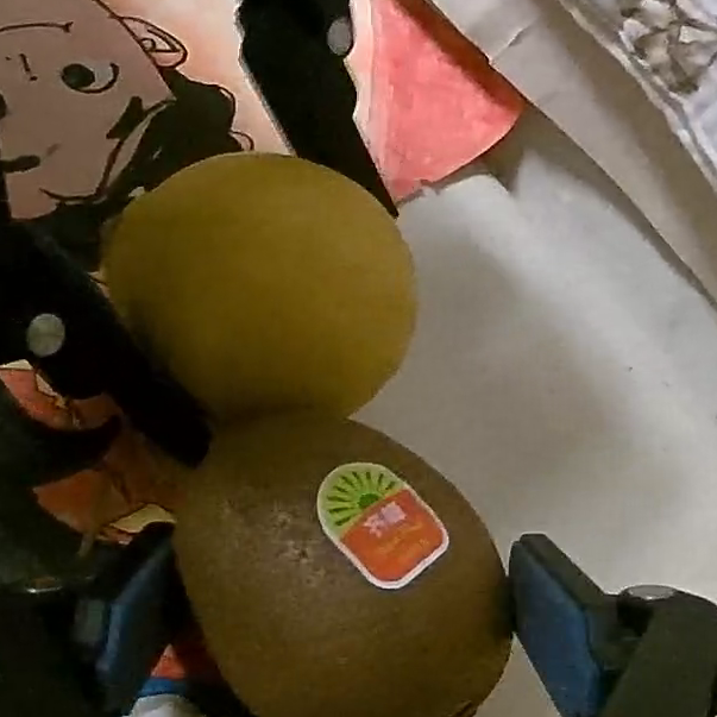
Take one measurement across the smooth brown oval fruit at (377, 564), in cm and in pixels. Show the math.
Real span ≈ 4.6 cm
Opposite edges: (203, 634), (481, 523)
Apparent span = sqrt((481 - 203)^2 + (634 - 523)^2) = 299 px
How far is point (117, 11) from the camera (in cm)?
24.9
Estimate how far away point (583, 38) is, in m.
0.226
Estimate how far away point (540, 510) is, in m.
0.214
